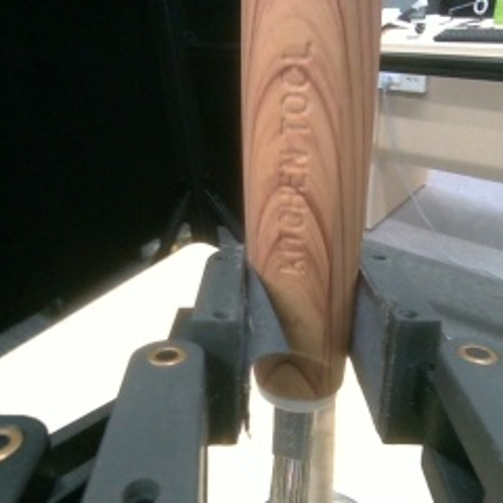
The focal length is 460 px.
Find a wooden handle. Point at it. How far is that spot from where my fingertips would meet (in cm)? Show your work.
Where the fingertips would meet: pixel (291, 277), depth ≈ 11.2 cm
Wooden handle: pixel (309, 36), depth ≈ 7.6 cm
Forward = object depth - fingertip depth = 7.6 - 11.2 = -3.6 cm
Right of the fingertips ≈ 0.0 cm
Down from the fingertips ≈ -4.2 cm
Total distance = √(forward² + right² + down²) = √((-3.6)² + 0.0² + (-4.2)²) = 5.5 cm
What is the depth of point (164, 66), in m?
1.296
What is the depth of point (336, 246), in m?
0.087
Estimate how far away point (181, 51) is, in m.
1.272
